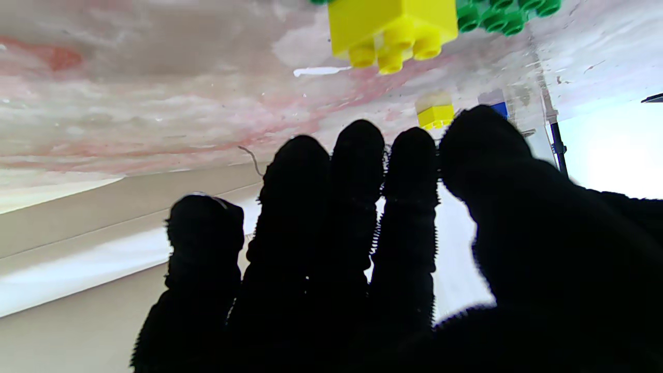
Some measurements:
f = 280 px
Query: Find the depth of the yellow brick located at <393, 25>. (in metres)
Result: Roughly 0.089 metres from the viewpoint.
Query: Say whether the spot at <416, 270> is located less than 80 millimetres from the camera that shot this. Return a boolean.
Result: false
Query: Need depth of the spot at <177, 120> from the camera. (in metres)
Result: Maybe 0.244 metres.
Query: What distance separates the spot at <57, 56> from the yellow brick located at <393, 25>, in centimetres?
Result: Somewhere around 15.7 centimetres.
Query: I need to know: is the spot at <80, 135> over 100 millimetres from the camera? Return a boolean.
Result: true
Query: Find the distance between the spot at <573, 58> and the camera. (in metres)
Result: Roughly 0.258 metres from the viewpoint.
